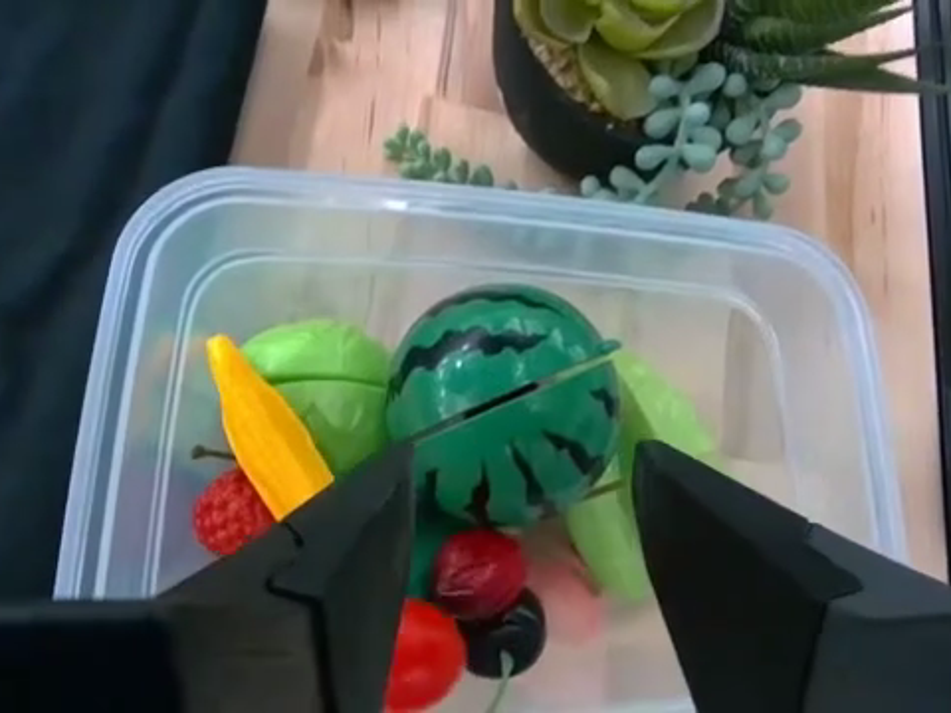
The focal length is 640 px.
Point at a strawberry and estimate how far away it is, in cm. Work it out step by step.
Location: (232, 509)
Endpoints: (195, 533), (256, 494)
Span in the image = √((256 − 195)² + (533 − 494)²) = 72 px
Physical span ≈ 1.9 cm
Distance from the camera = focal length × physical span ÷ span in the image = 640 × 1.9 ÷ 72 = 16.9 cm
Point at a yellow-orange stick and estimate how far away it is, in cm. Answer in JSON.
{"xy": [268, 428], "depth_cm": 15.5}
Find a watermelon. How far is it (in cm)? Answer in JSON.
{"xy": [504, 428], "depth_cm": 14.3}
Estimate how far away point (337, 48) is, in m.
0.248
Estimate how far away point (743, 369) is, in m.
0.245
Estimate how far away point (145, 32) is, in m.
0.219
